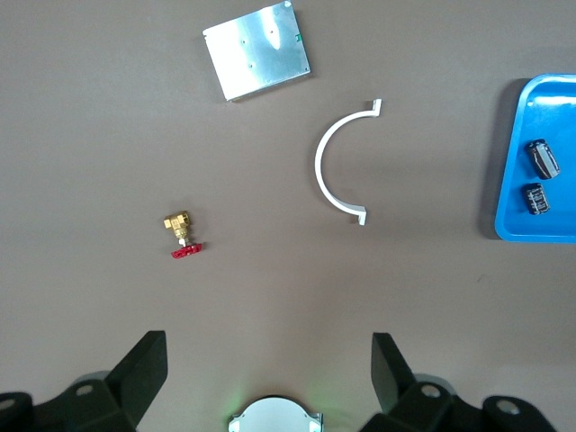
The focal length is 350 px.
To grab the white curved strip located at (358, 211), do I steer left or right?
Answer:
Right
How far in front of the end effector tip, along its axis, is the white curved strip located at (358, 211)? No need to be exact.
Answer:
16 in
